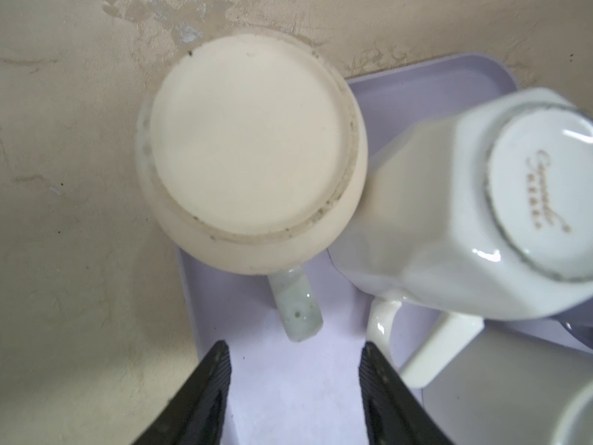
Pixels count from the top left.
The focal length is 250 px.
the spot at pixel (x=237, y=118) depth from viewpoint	7.9 centimeters
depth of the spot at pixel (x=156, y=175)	7.4 centimeters
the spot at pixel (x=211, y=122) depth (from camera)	7.8 centimeters
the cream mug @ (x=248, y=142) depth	7.8 centimeters
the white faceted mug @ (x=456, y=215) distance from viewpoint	6.6 centimeters
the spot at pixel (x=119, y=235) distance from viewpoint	16.3 centimeters
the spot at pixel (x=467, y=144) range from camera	6.8 centimeters
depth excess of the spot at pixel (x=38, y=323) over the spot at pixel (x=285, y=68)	7.1 centimeters
